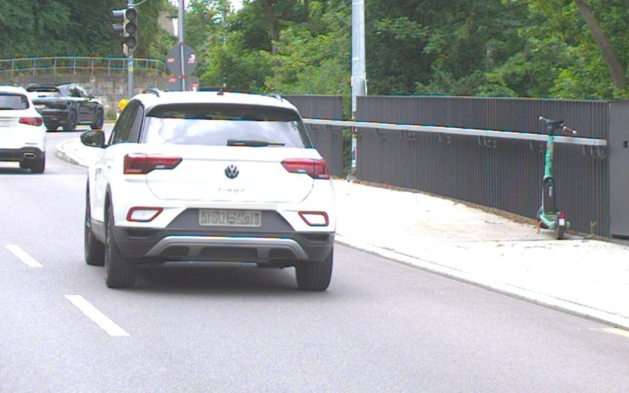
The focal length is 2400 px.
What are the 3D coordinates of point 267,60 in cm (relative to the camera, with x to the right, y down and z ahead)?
(-141, -413, 7319)

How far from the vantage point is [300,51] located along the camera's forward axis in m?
65.3

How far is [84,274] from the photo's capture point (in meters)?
20.1

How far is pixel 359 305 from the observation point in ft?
58.8

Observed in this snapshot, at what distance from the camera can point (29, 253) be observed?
22.6m

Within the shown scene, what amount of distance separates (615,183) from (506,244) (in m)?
1.59

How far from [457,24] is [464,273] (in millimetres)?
23848

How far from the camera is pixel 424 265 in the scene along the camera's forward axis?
22277 millimetres

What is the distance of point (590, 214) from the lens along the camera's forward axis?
85.8 ft

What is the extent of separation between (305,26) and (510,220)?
4482cm

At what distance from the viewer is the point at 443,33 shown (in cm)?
4414

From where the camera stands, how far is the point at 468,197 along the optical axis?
31347mm

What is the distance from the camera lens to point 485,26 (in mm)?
50244

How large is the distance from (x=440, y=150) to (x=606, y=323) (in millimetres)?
15838

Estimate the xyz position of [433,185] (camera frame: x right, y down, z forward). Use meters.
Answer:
(1.65, -0.16, 33.28)

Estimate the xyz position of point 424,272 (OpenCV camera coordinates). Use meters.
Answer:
(0.98, 0.68, 21.52)
